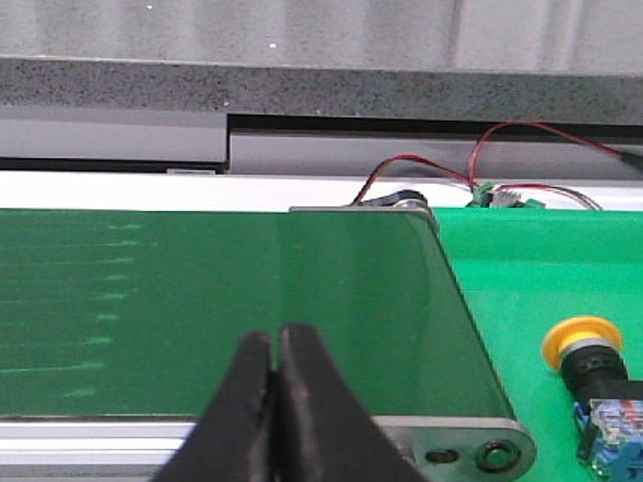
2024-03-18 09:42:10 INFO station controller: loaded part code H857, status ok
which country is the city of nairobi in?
nairobi is in kenya.
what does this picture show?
a dark green panel with a metal edge sits on a brighter green surface, with some thin wires behind it and a few small parts off to the right.
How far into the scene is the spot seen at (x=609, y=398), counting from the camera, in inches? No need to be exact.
Close to 14 inches.
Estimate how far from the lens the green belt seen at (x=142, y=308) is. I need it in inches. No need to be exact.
Somewhere near 12 inches.
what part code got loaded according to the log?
part code H857
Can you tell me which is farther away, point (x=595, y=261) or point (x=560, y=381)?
Point (x=595, y=261) is further away.
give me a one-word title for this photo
workbench
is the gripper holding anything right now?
no, it doesn't look like the gripper is holding anything.
